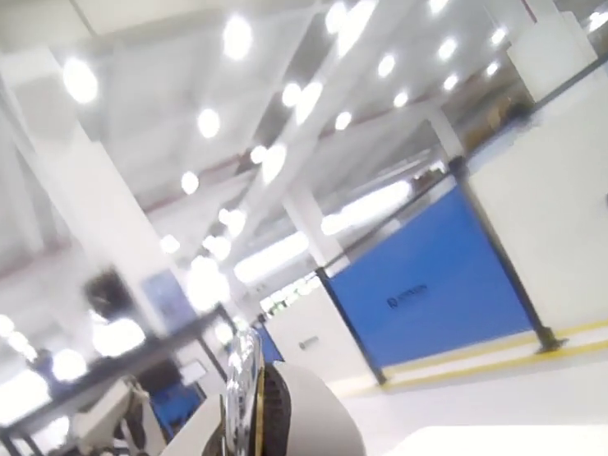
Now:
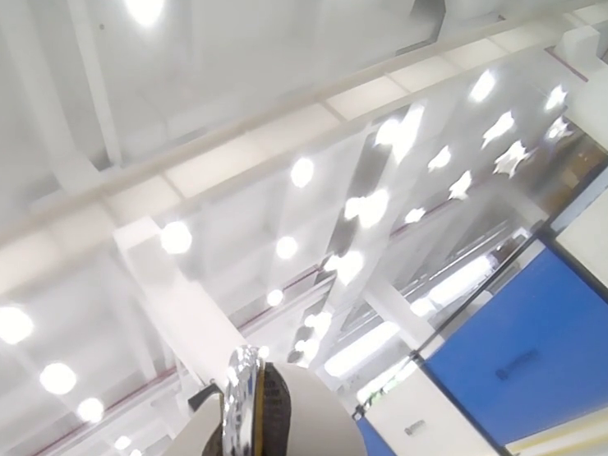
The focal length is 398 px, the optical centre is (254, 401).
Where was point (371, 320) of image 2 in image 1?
[285, 228]
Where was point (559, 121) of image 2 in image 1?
[500, 57]
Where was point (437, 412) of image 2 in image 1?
[330, 330]
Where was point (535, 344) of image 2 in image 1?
[427, 279]
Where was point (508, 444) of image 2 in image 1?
[384, 368]
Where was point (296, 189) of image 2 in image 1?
[228, 56]
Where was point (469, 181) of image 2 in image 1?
[406, 97]
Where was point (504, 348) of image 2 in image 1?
[401, 278]
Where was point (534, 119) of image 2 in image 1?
[479, 48]
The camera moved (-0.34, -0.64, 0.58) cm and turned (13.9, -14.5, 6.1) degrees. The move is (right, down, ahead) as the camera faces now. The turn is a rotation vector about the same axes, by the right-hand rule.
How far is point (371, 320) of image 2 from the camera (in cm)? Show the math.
Match in image 1: (285, 228)
Lens distortion: small
Corrected for the turn = (285, 228) rotated by (-13.9, 14.5, -6.1) degrees = (371, 321)
Disparity in y = 321 - 320 = 1 px, too small to triangulate
Depth by eye ~ 634.5 cm
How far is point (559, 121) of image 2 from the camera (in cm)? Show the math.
Match in image 1: (500, 57)
Lens distortion: too large to triangulate
Depth by eye ~ 469.2 cm
